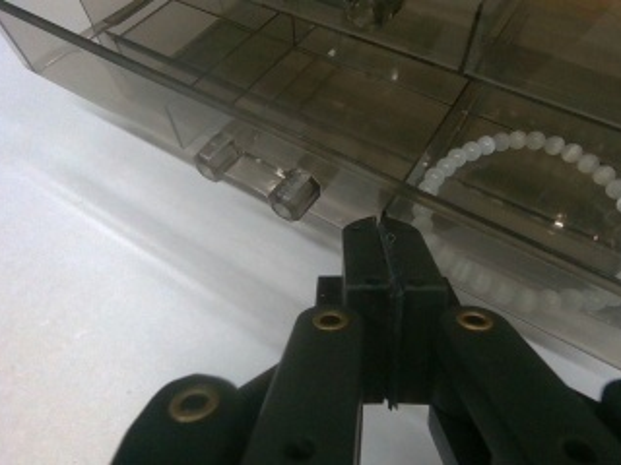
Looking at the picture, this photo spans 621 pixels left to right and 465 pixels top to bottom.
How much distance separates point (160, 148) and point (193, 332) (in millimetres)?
88

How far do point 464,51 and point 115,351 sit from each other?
5.53 inches

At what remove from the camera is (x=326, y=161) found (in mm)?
90

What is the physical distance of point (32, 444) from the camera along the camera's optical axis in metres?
0.131

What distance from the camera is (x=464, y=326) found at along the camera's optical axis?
6.7 cm

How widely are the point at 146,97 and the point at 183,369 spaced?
0.085m

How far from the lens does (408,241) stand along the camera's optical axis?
85 mm

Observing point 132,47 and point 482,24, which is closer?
point 482,24

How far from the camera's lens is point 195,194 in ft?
0.580

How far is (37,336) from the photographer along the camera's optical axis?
14.9 centimetres

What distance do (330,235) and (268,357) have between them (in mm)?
51

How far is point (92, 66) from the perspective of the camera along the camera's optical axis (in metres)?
0.126

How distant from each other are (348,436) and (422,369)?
29mm

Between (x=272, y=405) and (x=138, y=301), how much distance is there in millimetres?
115

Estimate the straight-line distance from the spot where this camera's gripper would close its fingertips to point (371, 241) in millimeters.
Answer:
25

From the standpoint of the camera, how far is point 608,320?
0.250 ft

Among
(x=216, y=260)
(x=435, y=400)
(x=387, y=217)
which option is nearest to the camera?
(x=435, y=400)

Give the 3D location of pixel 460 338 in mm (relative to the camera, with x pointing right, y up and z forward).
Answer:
(23, -16, 64)

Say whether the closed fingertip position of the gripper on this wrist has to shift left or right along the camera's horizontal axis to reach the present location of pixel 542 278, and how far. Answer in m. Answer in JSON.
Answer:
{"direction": "right", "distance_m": 0.029}

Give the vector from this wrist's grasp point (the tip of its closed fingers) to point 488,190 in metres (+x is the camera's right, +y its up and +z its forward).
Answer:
(0.049, 0.024, 0.037)

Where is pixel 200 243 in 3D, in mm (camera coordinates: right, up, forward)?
(-42, -4, 165)

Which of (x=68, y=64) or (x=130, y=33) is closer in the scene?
(x=68, y=64)

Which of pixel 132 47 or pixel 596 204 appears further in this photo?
pixel 132 47

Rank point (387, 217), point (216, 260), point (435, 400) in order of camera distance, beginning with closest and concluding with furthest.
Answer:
point (435, 400), point (387, 217), point (216, 260)

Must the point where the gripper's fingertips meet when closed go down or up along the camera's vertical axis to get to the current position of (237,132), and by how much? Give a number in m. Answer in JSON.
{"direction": "up", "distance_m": 0.032}

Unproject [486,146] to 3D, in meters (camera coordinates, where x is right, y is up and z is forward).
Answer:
(0.060, 0.030, 0.141)

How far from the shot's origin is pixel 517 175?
0.147 m
